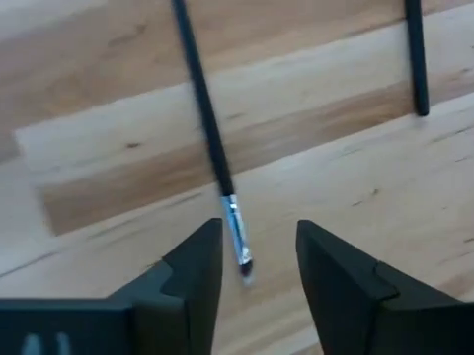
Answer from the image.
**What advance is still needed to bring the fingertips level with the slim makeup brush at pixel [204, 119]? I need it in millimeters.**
Approx. 41 mm.

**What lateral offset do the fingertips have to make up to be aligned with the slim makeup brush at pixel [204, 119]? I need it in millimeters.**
Left by 24 mm.

